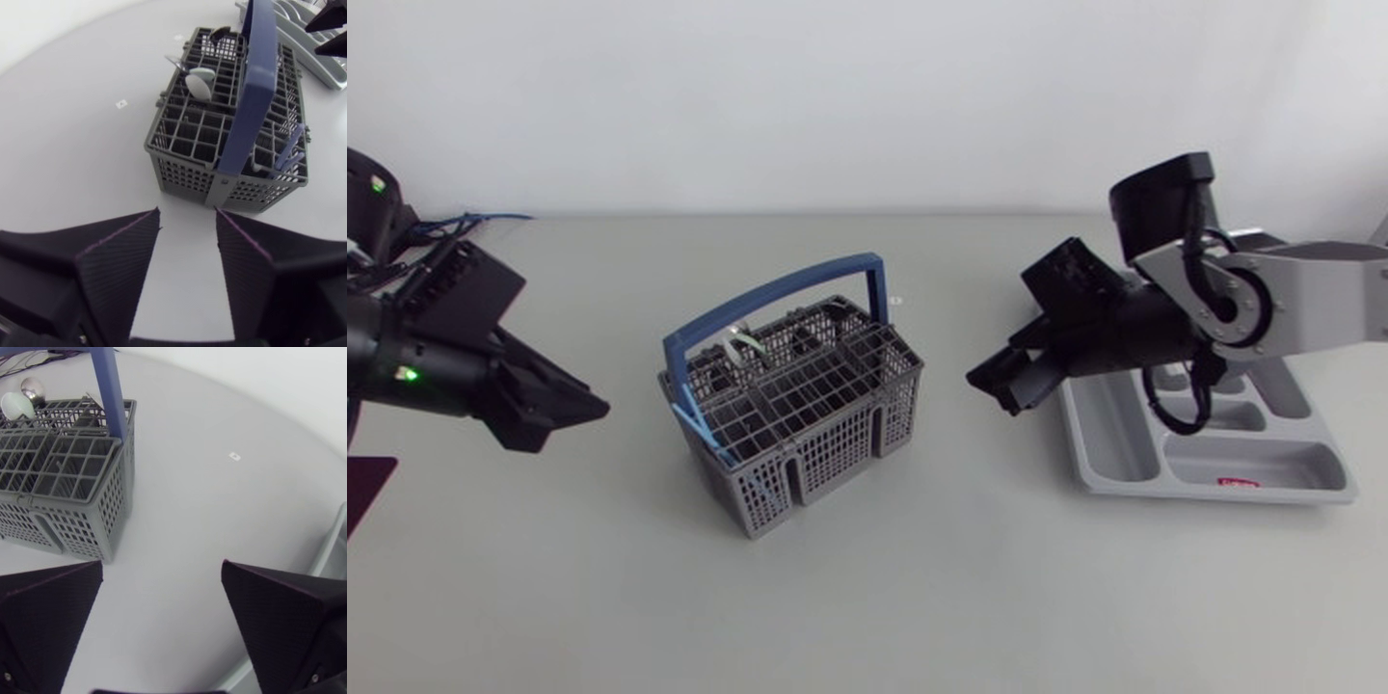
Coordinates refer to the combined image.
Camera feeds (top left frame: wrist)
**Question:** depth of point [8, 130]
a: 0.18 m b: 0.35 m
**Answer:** b

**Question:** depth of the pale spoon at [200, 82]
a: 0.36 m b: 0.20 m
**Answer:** b

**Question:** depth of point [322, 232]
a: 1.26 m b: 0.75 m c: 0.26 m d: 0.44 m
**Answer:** c

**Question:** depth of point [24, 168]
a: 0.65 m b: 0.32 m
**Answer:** b

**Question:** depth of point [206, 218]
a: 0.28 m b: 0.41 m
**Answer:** a

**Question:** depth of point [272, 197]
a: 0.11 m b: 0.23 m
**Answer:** b

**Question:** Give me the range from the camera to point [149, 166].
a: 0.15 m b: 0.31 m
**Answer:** b

